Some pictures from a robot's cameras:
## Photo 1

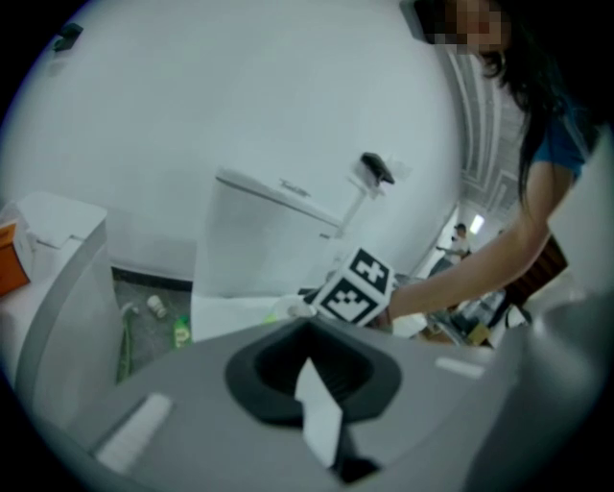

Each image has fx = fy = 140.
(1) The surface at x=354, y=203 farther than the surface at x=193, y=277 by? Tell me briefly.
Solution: 24.5 centimeters farther.
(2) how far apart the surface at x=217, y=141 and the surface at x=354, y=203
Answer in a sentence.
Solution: That's roughly 80.0 centimeters.
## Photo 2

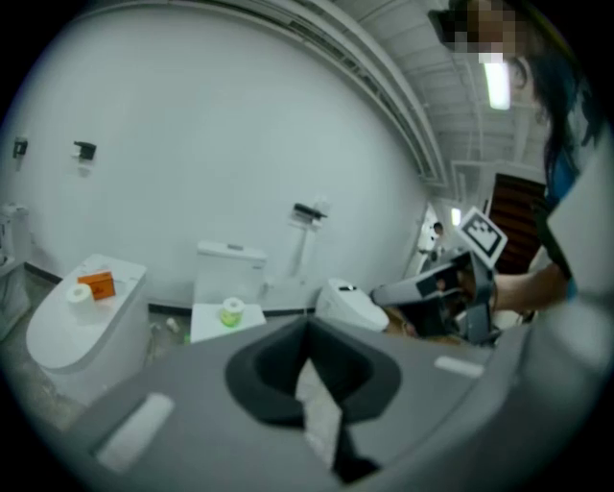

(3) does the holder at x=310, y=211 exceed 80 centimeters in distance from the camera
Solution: yes
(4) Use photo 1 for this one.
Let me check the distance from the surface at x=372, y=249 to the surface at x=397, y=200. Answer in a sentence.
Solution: They're about 50.5 centimeters apart.
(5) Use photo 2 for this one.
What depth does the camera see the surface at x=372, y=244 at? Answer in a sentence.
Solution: It's roughly 187.4 centimeters from the lens.
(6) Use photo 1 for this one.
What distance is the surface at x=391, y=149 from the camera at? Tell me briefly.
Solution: Somewhere near 77.8 centimeters.
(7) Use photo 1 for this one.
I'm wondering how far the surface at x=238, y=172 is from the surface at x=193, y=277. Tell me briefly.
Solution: Roughly 71.2 centimeters.
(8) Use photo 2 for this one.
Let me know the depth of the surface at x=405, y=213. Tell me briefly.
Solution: Depth: 223.4 centimeters.
